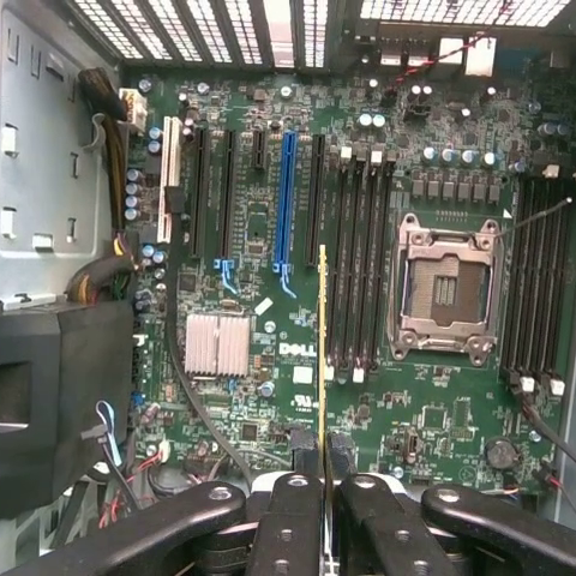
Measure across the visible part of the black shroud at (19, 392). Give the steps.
Physical size: about 10.0 cm
Edges: (19, 310), (19, 514)
Size in pixels = 514 - 310 = 204 px
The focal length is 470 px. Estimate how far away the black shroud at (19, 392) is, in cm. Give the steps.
Distance from the camera = focal length * physical size / size in pixels = 470 * 10.0 / 204 = 23.0 cm
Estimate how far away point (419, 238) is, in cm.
32.6
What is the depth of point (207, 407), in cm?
34.6
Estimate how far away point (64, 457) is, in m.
0.240
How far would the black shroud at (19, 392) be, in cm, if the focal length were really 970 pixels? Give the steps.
Distance from the camera = focal length * physical size / size in pixels = 970 * 10.0 / 204 = 47.5 cm
